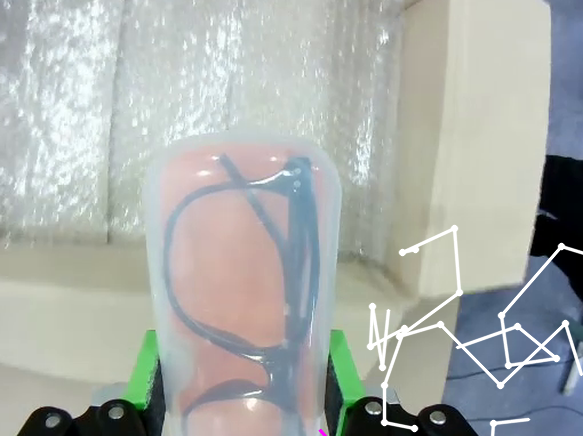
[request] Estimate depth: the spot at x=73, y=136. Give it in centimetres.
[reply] 29.5
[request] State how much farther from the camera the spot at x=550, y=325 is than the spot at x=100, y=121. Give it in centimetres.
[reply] 110.9
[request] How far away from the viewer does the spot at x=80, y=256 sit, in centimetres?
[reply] 27.9
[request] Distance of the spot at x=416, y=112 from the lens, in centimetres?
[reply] 27.1
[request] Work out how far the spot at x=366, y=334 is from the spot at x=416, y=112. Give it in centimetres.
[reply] 15.6
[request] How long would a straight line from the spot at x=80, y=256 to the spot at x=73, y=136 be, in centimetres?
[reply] 9.7
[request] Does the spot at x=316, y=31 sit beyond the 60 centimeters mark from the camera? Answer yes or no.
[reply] no
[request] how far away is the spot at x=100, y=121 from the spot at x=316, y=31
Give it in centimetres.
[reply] 18.0
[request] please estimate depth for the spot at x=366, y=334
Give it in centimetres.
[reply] 26.8
